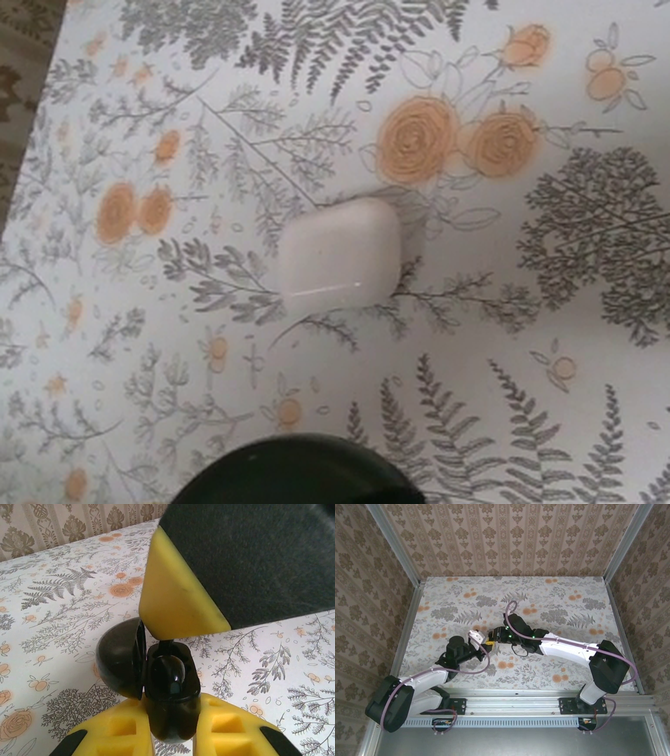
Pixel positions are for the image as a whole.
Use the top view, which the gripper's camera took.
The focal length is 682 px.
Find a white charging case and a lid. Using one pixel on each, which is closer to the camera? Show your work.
White charging case: at (340, 253), depth: about 27.8 cm
Lid: at (279, 489), depth: about 9.6 cm
Compare the depths: 9.6 < 27.8
Closer: lid
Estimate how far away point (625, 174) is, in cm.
23.2
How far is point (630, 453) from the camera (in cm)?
21.3
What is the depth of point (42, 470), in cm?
41.3
